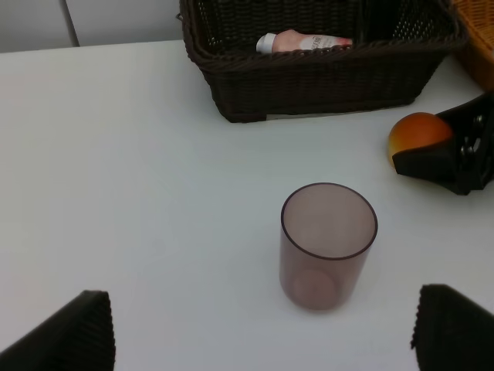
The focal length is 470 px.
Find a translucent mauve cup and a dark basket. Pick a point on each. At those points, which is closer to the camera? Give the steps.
Translucent mauve cup: at (328, 220), depth ≈ 38.2 cm
Dark basket: at (390, 77), depth ≈ 50.0 cm
Compare the depths: 38.2 < 50.0
Answer: translucent mauve cup
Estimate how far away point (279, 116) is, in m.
0.54
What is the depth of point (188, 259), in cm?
42.3
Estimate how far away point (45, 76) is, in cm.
59.4
